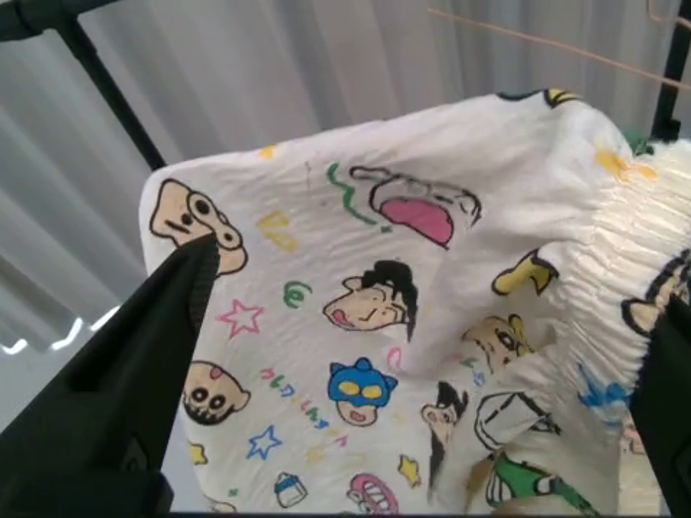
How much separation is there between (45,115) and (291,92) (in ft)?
2.06

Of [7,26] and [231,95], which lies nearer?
[7,26]

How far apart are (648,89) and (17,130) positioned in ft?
5.71

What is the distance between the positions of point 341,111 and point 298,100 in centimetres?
12.4

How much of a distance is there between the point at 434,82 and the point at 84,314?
4.856ft

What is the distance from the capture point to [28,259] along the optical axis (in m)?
1.52

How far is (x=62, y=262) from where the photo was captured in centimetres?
155.4

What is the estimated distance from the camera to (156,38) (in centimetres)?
108.5

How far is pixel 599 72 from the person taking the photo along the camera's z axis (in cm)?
128.4

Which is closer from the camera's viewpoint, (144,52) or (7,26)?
(7,26)

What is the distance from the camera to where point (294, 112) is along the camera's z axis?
1.28 metres

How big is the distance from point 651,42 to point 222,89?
1.15 m

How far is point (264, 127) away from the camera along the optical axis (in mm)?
1305

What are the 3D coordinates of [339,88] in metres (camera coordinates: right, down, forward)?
(-0.018, -0.454, 1.242)

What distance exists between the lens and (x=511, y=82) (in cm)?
128.2

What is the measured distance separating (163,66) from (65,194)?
1.749 feet

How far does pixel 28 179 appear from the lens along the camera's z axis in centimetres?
132.0

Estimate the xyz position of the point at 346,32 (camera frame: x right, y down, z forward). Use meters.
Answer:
(0.001, -0.553, 1.132)

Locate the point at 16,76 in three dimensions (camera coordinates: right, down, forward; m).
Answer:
(-0.780, -0.432, 1.103)

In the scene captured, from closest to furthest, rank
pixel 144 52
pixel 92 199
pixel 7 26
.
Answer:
1. pixel 7 26
2. pixel 144 52
3. pixel 92 199

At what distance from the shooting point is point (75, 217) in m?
1.44

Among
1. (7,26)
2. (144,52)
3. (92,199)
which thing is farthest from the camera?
(92,199)

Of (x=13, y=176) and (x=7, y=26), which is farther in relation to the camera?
(x=13, y=176)
